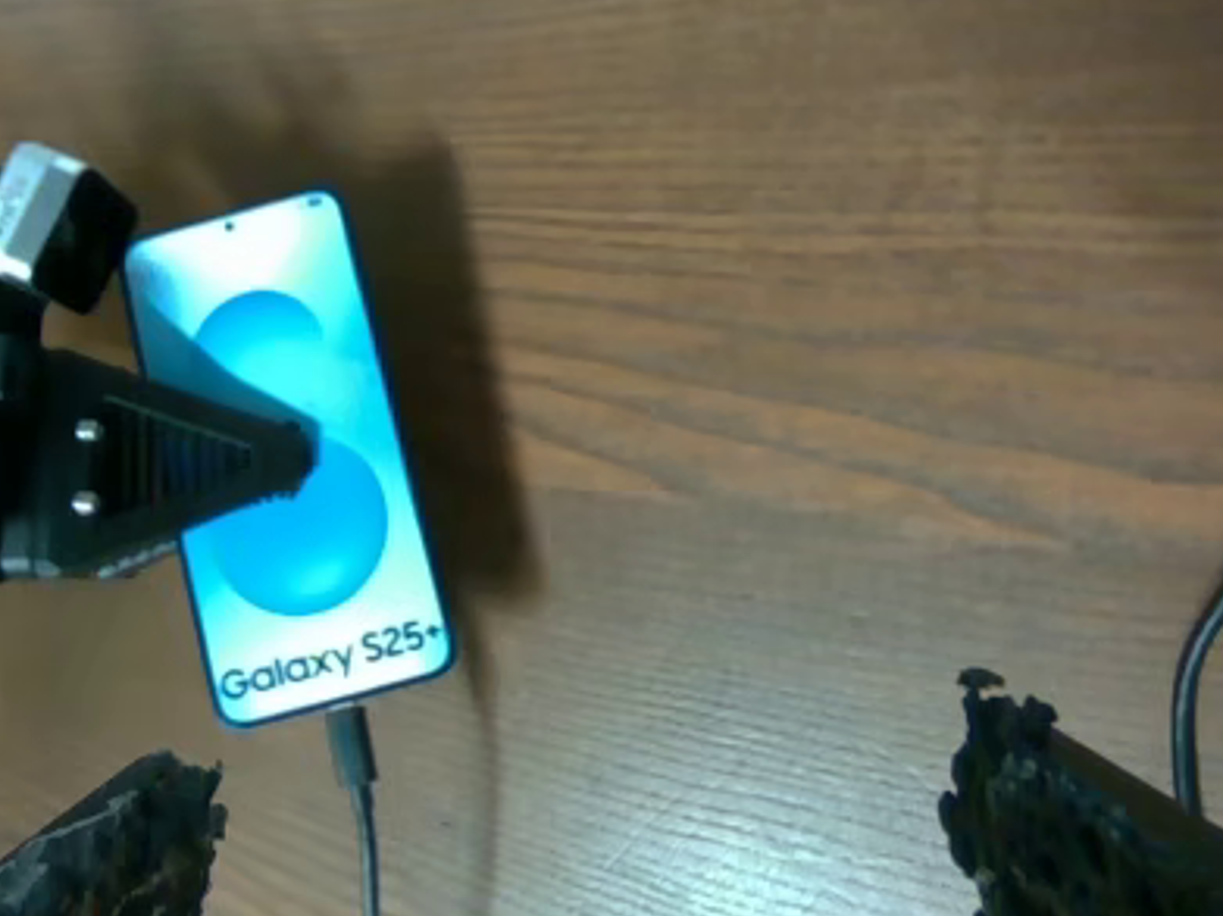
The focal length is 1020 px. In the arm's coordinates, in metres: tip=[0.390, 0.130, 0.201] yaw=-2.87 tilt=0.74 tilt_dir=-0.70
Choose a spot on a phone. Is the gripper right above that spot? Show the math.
Phone: at (323, 629)
Going straight down, the gripper lands at: (891, 687)
Gap right in the picture: about -0.148 m
Gap up in the picture: about 0.014 m
Picture right, in the arm's axes = (cos(yaw), sin(yaw)) = (cos(-2.87), sin(-2.87)) = (-0.963, -0.268)
Picture up, in the arm's axes = (-sin(yaw), cos(yaw)) = (0.268, -0.963)
Move = gap right * picture right + gap up * picture up = -0.148 * (-0.963, -0.268) + 0.014 * (0.268, -0.963) = (0.146, 0.026) m
Goal = tip + move = (0.390, 0.130) + (0.146, 0.026) = (0.536, 0.156) m
Length of the move = sqrt(0.146^2 + 0.026^2) = 0.148 m
Lined up (within 0.02 m)? 0.148 >= 0.02, so no
